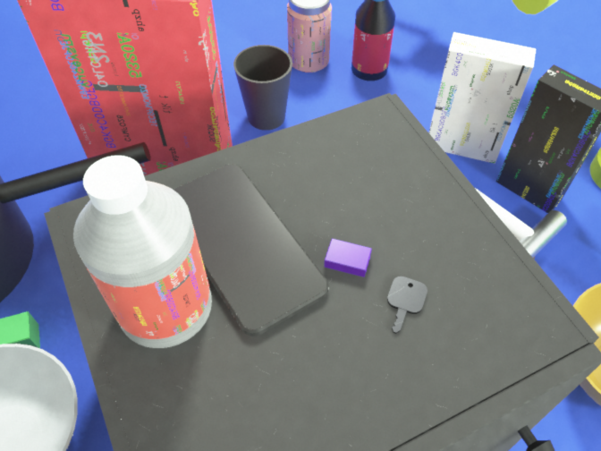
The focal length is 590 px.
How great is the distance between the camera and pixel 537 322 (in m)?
0.420

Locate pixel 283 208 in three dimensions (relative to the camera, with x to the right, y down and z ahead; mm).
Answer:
(-14, -14, 480)

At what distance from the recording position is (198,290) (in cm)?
38.8

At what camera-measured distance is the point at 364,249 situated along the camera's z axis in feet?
1.459

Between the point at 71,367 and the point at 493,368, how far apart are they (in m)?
0.466

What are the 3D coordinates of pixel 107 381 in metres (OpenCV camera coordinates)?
(-0.128, 0.104, 0.397)

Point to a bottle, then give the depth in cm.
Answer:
(142,254), 32.8 cm

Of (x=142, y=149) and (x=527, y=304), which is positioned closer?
(x=527, y=304)

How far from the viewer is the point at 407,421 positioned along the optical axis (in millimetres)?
379

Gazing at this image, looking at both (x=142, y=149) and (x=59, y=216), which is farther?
(x=142, y=149)

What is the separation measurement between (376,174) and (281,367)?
0.189 metres

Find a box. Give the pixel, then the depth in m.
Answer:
(554,137), 0.692 m

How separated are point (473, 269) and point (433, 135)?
414 millimetres

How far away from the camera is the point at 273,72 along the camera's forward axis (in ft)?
2.798

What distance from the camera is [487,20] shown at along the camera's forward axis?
3.358 ft

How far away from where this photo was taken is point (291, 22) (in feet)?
2.874

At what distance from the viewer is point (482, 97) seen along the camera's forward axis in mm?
745

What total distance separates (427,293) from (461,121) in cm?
41.9

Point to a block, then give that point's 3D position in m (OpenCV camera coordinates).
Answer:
[347, 258], at (0.035, 0.024, 0.440)
